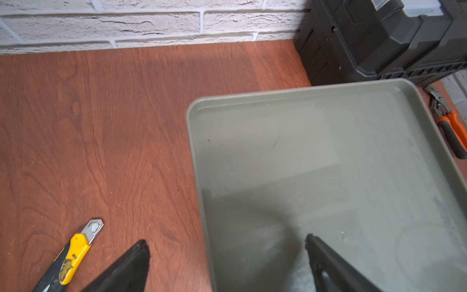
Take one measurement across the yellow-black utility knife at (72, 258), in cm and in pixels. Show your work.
Actual size ≈ 3.0 cm
Opposite edges: (61, 251), (79, 264)
Size in pixels = sqrt((79 - 61)^2 + (264 - 251)^2) = 22 px
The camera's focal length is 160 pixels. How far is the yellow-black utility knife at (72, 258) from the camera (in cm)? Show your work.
Distance from the camera = focal length * actual size / size in pixels = 160 * 3.0 / 22 = 21.8 cm
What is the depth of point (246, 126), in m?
0.121
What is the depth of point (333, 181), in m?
0.119
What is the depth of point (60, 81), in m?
0.315
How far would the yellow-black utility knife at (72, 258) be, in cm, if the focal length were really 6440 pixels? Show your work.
Distance from the camera = focal length * actual size / size in pixels = 6440 * 3.0 / 22 = 878.2 cm
